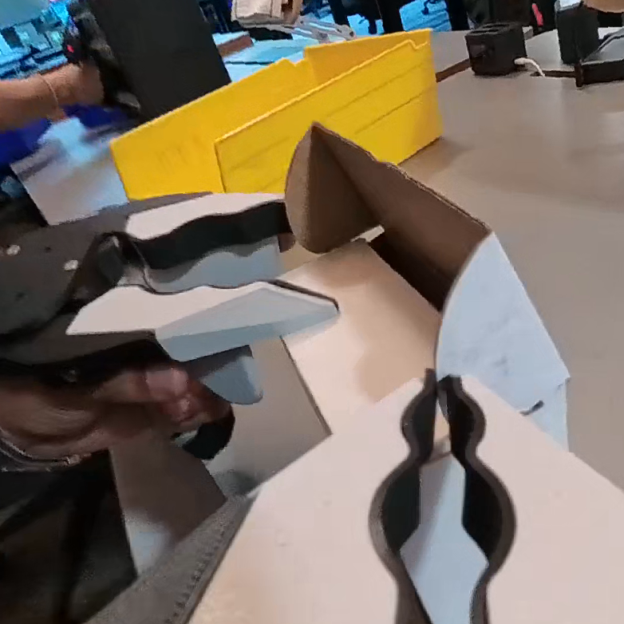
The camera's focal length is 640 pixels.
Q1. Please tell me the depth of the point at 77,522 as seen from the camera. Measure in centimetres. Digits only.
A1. 152.4

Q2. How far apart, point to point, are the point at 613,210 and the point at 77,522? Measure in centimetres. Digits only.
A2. 141.0

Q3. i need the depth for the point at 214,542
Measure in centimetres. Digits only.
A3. 8.7

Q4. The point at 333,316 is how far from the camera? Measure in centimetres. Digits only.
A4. 24.0

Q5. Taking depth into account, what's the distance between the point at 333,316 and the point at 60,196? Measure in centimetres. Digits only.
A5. 99.6

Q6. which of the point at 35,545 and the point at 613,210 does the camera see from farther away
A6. point at 35,545

